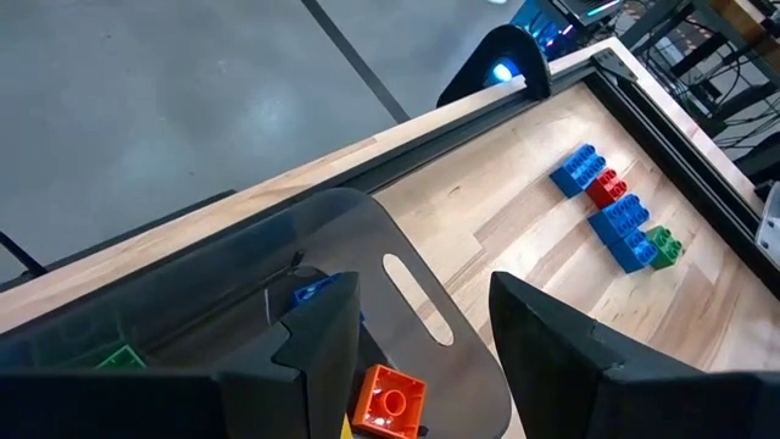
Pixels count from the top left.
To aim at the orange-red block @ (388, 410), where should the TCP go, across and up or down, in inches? 0.5 in left, then 4.0 in down
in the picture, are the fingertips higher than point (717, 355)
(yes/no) yes
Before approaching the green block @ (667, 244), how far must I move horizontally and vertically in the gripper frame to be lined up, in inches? 10.5 in right, then 3.9 in down
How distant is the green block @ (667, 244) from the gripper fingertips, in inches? 15.3 in
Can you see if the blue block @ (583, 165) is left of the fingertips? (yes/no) no
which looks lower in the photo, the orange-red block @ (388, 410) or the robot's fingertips the orange-red block @ (388, 410)
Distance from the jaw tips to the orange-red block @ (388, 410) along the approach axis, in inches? 2.3 in
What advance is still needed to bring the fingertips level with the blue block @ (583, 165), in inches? 11.7 in
